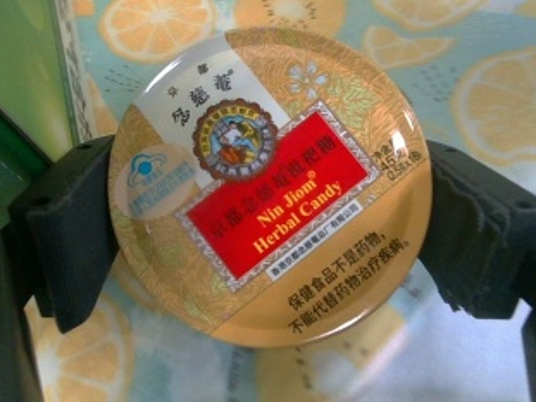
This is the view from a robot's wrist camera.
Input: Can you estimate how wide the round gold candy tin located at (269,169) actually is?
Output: 7.2 cm
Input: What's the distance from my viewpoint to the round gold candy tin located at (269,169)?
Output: 8.4 cm
